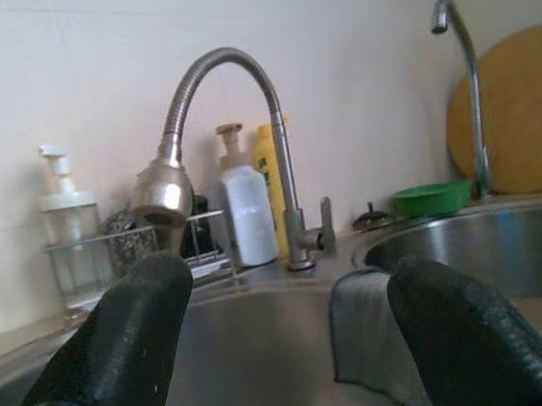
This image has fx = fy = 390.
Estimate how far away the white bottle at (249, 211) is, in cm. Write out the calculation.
Real size ≈ 19.0 cm
Edges: (229, 124), (262, 263)
Size in pixels = √((262 - 229)² + (263 - 124)²) = 143 px
Distance = focal length × real size / size in pixels = 390 × 19.0 / 143 = 51.8 cm
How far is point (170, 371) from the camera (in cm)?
8.8
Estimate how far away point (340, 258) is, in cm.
51.8
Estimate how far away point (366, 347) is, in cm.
37.9
